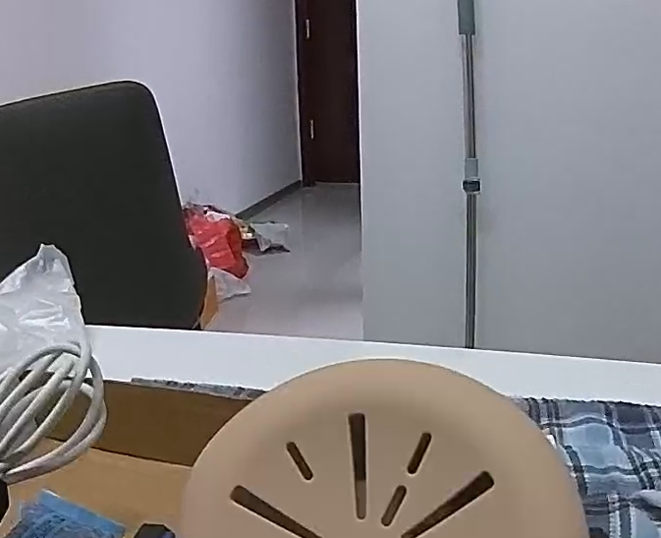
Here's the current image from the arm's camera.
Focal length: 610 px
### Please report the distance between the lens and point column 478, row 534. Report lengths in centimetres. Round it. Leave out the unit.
9

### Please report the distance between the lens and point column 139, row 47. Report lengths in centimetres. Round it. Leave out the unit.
249

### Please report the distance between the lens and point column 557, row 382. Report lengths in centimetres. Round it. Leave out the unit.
32

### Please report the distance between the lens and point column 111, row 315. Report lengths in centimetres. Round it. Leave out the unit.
104

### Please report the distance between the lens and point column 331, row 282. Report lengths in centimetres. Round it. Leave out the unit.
259

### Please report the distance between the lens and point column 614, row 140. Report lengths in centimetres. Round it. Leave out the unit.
113

